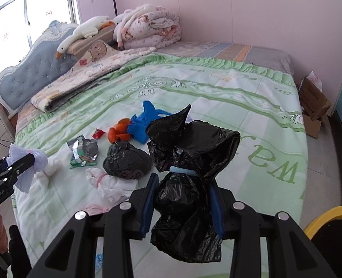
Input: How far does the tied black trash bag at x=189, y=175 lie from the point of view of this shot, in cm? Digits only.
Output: 11.0
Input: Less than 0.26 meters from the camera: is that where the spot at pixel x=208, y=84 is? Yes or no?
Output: no
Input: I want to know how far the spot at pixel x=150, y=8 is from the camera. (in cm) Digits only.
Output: 110.6
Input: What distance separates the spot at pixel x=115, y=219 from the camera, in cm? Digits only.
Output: 6.4
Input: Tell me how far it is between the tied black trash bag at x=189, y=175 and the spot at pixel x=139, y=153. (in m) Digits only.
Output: 0.136
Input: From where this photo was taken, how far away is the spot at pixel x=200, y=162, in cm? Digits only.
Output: 10.5
